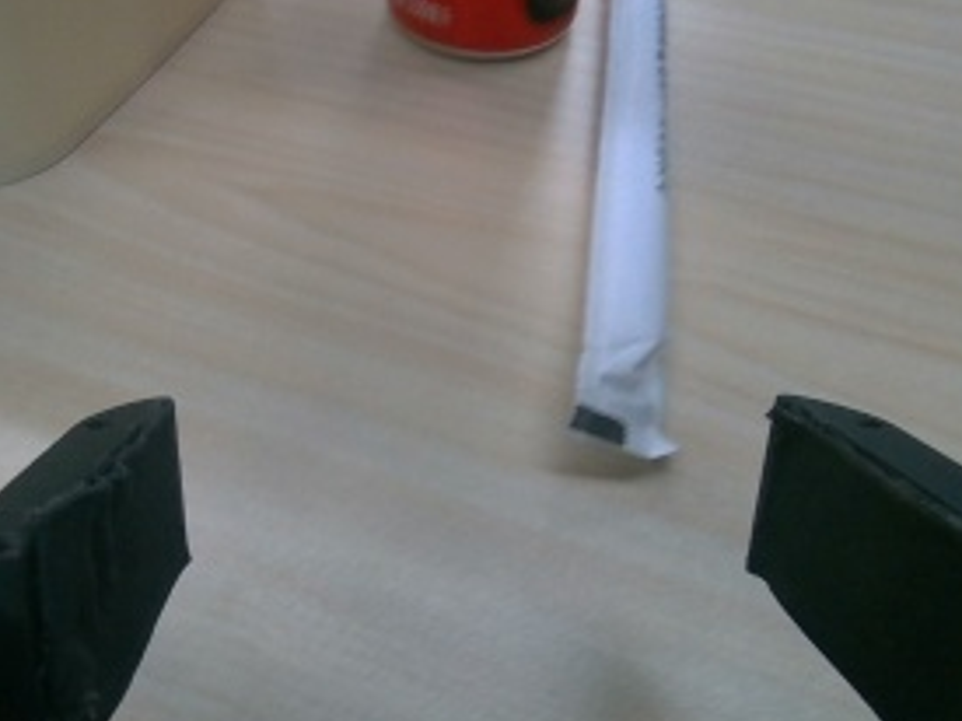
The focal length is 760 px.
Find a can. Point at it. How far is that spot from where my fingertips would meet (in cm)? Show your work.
Where the fingertips would meet: pixel (457, 425), depth ≈ 11.2 cm
Can: pixel (487, 1), depth ≈ 19.9 cm
Ahead = object depth - fingertip depth = 19.9 - 11.2 = 8.7 cm
Right of the fingertips ≈ 1.5 cm
Down from the fingertips ≈ -10.6 cm
Total distance = √(ahead² + right² + down²) = √(8.7² + 1.5² + (-10.6)²) = 13.8 cm
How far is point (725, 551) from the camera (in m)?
0.14
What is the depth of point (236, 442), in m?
0.15
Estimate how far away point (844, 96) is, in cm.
21.2
